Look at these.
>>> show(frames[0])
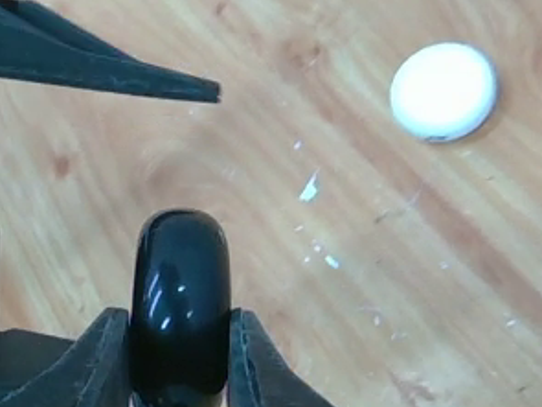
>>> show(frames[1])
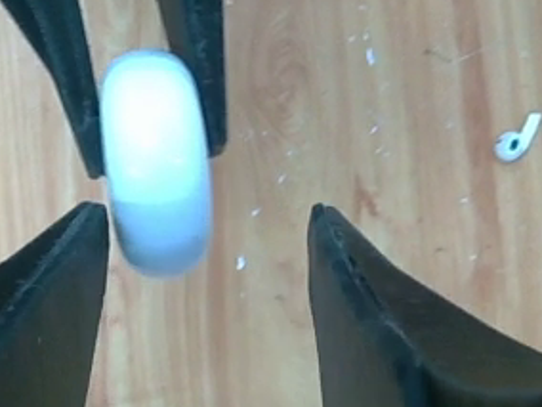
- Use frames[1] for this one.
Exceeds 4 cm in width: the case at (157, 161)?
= No
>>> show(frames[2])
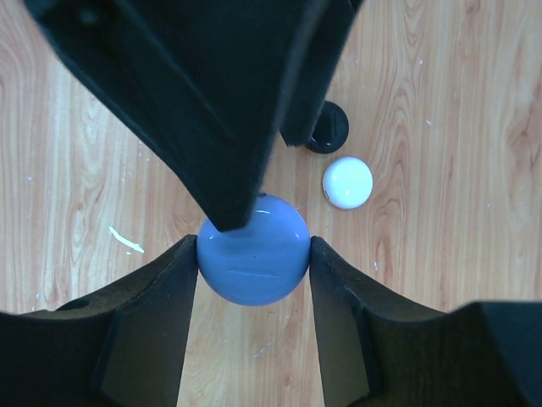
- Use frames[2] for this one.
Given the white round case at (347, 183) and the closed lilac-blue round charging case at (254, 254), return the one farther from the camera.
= white round case
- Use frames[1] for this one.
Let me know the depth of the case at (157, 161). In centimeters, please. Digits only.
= 14.8
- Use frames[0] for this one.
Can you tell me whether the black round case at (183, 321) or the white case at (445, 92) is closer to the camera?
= black round case
